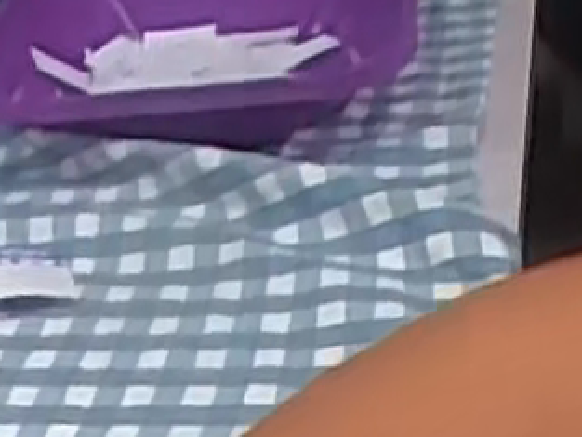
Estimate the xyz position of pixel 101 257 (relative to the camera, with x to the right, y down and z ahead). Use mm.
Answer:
(-65, 13, 504)

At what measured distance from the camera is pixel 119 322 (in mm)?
473

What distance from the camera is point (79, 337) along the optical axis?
46.6 centimetres

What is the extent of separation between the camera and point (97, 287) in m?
0.493

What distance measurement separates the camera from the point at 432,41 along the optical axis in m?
0.606

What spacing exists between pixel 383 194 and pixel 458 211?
0.025 m

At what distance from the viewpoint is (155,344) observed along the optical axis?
457 millimetres

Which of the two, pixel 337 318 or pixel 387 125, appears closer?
pixel 337 318

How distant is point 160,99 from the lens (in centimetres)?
51.7

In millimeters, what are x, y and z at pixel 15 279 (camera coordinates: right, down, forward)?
(-91, 20, 482)

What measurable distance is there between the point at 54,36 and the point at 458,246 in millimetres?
236

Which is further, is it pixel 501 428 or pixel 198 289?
pixel 198 289

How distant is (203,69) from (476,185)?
15.1 centimetres

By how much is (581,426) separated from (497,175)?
0.247 m

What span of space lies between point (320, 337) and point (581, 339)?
0.140 m

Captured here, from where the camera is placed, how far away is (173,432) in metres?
0.417

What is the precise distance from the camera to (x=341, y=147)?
54.8cm

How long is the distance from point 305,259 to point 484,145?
0.094 meters

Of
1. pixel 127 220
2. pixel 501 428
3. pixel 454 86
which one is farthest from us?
pixel 454 86

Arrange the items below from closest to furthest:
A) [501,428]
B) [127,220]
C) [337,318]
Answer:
[501,428] → [337,318] → [127,220]

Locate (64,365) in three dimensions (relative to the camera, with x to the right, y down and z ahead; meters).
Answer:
(-0.070, 0.046, 0.452)

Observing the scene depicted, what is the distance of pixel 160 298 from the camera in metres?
0.483
